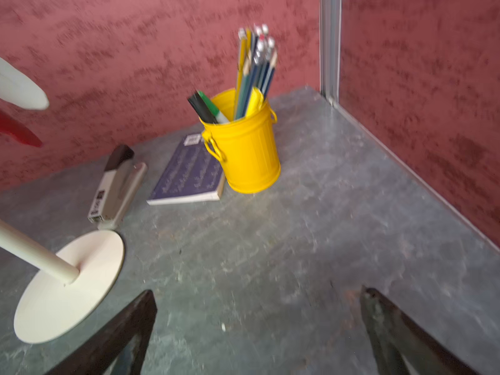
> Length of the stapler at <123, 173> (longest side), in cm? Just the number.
14.8
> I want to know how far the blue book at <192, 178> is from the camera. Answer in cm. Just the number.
37.0
